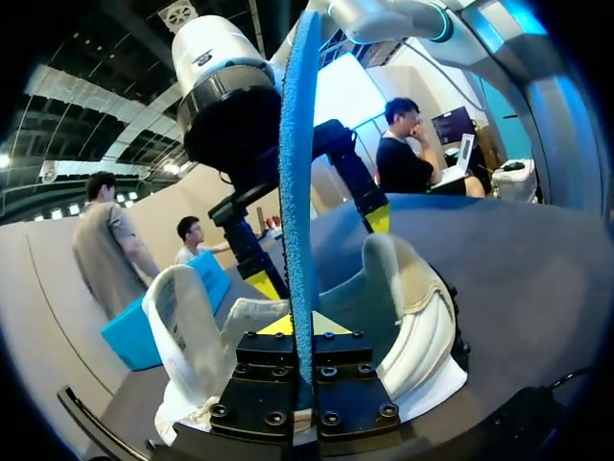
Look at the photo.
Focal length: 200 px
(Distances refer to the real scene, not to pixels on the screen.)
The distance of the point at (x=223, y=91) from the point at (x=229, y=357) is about 17.7 cm.
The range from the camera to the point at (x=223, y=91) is 8.4 cm.
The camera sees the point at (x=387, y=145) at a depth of 109.7 cm.
